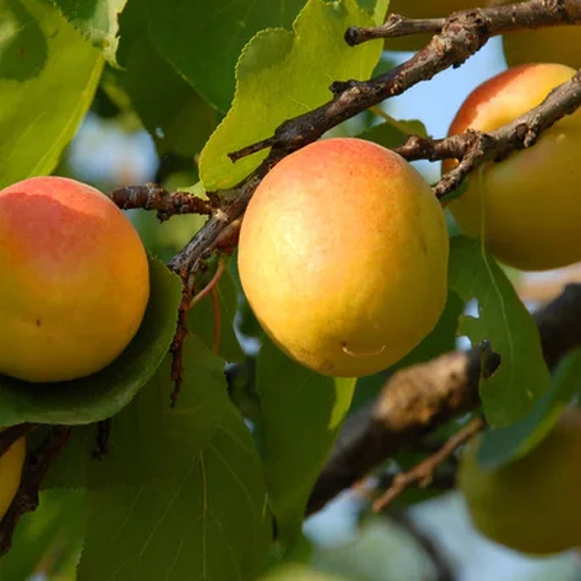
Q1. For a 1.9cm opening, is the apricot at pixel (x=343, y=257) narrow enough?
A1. No

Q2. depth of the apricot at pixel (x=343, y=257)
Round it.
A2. 37cm

